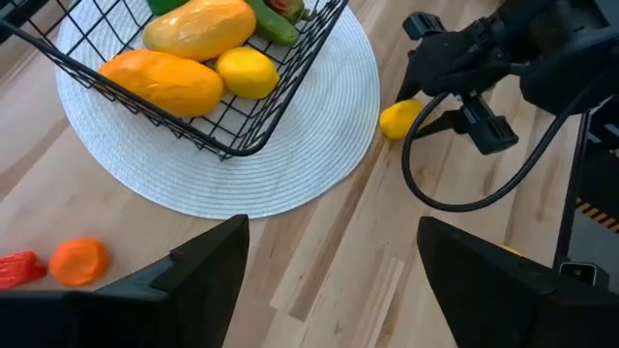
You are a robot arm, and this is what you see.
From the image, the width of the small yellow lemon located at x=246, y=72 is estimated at six centimetres.
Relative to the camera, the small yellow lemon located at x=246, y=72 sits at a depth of thirty-three centimetres.
